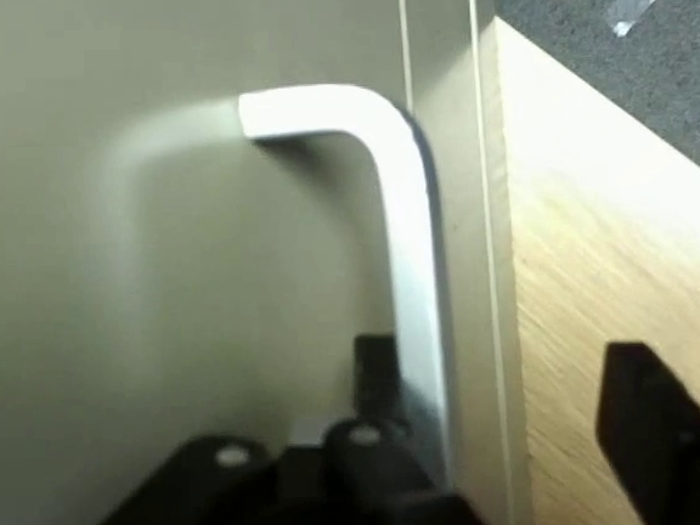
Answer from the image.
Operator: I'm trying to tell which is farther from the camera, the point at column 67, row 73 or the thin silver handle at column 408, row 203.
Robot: The thin silver handle at column 408, row 203
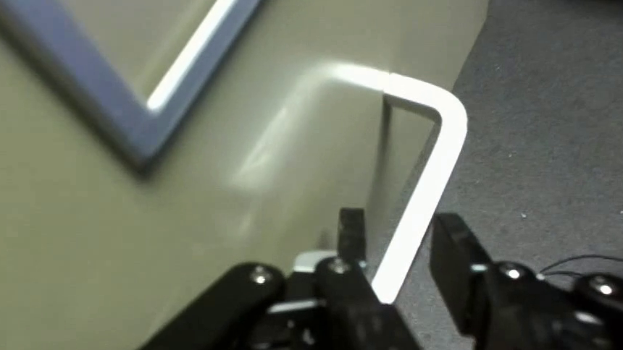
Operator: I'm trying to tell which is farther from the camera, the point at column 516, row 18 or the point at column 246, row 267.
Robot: The point at column 516, row 18
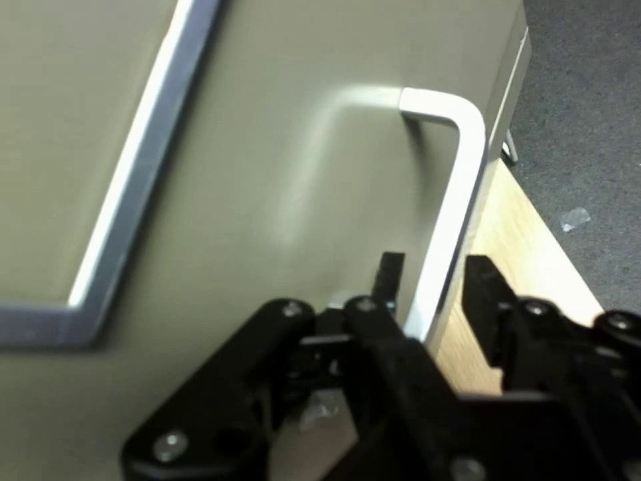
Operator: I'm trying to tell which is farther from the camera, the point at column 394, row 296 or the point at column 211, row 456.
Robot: The point at column 394, row 296
